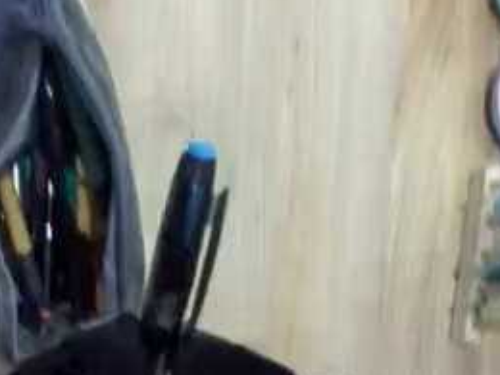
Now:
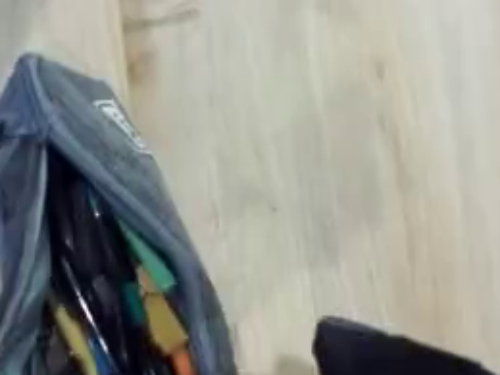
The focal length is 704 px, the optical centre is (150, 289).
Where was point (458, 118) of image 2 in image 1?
[346, 105]
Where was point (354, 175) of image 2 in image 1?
[261, 128]
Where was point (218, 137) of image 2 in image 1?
[159, 61]
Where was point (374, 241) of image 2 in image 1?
[264, 187]
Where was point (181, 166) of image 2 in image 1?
[123, 77]
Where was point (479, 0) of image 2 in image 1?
[379, 16]
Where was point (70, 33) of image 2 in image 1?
out of view
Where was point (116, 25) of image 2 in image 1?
out of view
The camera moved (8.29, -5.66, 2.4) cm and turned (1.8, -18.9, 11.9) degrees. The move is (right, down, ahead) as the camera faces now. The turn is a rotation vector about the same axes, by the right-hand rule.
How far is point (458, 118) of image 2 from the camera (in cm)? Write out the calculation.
In image 1: (346, 105)
Lens distortion: small
With the camera's turn undone = (346, 105) rotated by (-1.8, 18.9, -11.9) degrees = (577, 34)
Parallax in x = 577 − 458 = 119 px
Pixels from centre = 577 − 150 = 427 px
Depth = (focal length × move right − pixels from centre × move ahead) / parallax = (704 × 8.29 − 427 × 2.4) / 119 = (5836.16 − 1024.8) / 119 = 4811.36 / 119 = 40.4 cm
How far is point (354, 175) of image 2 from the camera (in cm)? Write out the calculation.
In image 1: (261, 128)
Lens distortion: small
With the camera's turn undone = (261, 128) rotated by (-1.8, 18.9, -11.9) degrees = (479, 88)
Parallax in x = 479 − 354 = 125 px
Pixels from centre = 479 − 150 = 329 px
Depth = (focal length × move right − pixels from centre × move ahead) / parallax = (704 × 8.29 − 329 × 2.4) / 125 = (5836.16 − 789.6) / 125 = 5046.56 / 125 = 40.4 cm
